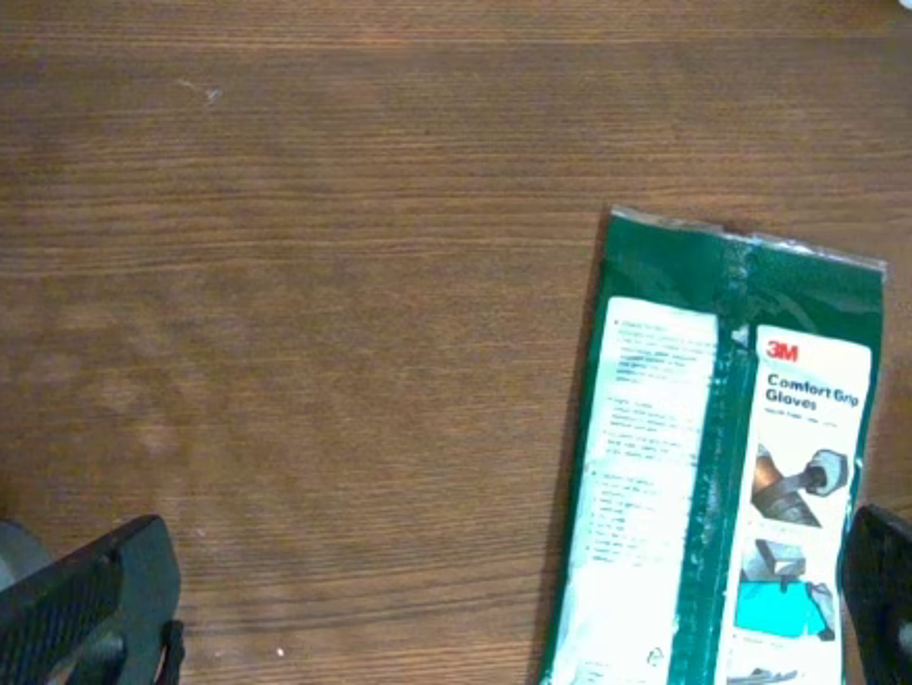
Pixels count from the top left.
Q1. Project the fingertip-to-teal packet near [736, 334] vector onto the approach axis: how long is it?
A1. 0.21 m

Q2. Say whether the arm needs to shift left or right to align with the teal packet near [736, 334].
A2. right

